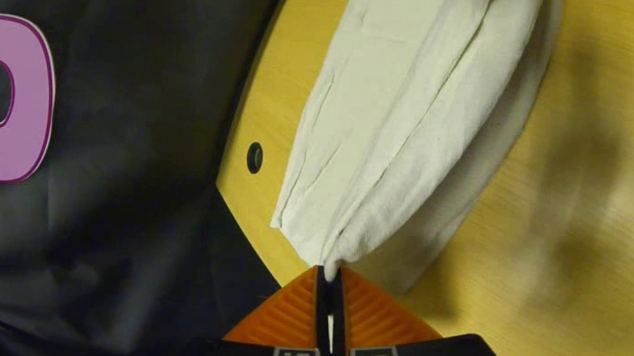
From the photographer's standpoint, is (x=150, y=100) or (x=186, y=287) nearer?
(x=150, y=100)

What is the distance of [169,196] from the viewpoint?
0.49 metres

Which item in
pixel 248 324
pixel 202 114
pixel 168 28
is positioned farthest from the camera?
pixel 202 114

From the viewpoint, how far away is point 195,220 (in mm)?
538

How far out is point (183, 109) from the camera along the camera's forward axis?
16.96 inches

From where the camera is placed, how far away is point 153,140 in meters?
0.42

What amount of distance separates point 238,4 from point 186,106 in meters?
0.21

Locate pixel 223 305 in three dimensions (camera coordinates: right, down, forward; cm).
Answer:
(-21.7, 33.7, 58.4)

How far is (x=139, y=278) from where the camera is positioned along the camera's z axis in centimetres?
44.9

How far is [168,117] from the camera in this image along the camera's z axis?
0.42m

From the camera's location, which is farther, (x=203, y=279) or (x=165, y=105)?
(x=203, y=279)

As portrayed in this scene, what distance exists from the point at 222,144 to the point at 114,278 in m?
0.37

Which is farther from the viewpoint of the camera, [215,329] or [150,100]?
[215,329]

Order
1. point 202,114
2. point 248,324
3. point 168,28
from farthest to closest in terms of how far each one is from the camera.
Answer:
point 202,114, point 168,28, point 248,324

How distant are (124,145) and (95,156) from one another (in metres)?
0.06

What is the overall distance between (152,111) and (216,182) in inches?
8.38

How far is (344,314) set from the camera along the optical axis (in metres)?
0.10

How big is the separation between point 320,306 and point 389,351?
4.2 cm

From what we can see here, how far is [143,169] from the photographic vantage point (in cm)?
42.7

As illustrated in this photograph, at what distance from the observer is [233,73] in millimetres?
459

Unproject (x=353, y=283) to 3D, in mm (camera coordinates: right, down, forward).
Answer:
(16, 55, 124)

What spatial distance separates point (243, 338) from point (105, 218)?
458 mm

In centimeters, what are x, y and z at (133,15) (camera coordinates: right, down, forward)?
(-27.0, -24.9, 28.6)
